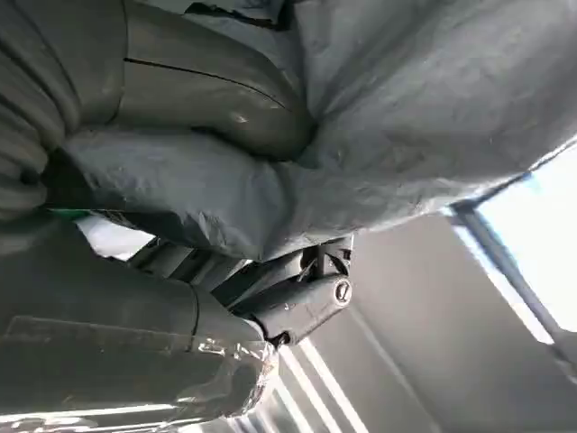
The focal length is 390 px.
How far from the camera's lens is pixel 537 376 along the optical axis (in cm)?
218.6

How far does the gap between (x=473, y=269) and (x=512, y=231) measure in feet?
1.039

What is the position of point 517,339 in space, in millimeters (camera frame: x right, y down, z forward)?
(1364, 736, 2223)

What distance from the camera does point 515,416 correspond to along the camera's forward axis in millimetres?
2350

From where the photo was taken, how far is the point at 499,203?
7.247 feet

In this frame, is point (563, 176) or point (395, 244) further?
point (395, 244)

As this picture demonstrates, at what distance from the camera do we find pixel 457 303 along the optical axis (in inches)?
96.23

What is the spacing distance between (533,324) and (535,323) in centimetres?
1.1

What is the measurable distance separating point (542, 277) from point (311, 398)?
179.4 cm

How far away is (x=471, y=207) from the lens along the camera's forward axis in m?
2.276

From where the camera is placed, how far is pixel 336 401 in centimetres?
288.5

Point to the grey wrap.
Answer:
[472, 100]

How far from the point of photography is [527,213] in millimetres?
2108

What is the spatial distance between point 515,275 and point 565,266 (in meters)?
0.259

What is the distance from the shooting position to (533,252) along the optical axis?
7.035 feet

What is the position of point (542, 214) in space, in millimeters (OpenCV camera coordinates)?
(1402, -13, 2054)
